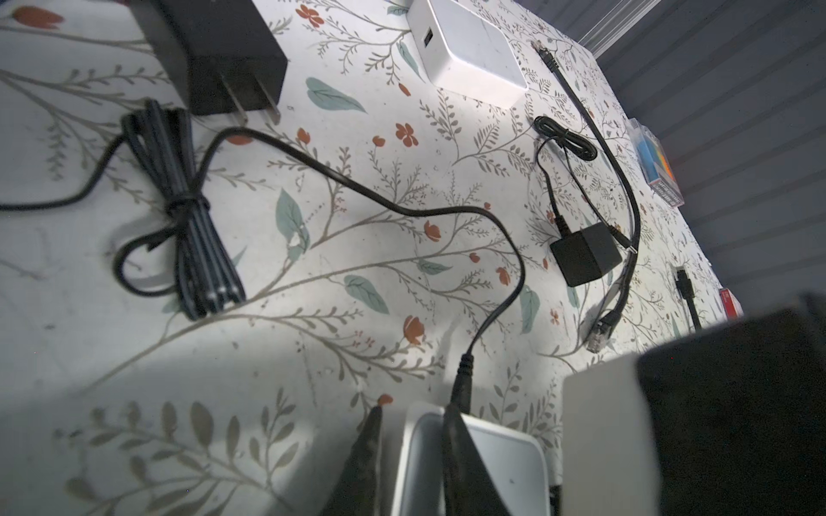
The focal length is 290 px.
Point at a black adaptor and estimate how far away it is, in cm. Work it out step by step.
Pixel: (586, 253)
Edges: (577, 232), (596, 279)
Size in pixels = sqrt((596 - 577)**2 + (279 - 232)**2) = 51 px
Real size ~ 3.4 cm
Depth = focal length * real size / size in pixels = 290 * 3.4 / 51 = 19.3 cm
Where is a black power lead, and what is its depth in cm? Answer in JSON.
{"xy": [156, 126], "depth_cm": 9.1}
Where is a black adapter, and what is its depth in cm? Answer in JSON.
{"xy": [222, 58], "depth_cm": 9.7}
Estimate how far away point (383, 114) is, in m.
0.17
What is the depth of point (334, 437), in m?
0.10
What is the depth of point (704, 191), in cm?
53.8
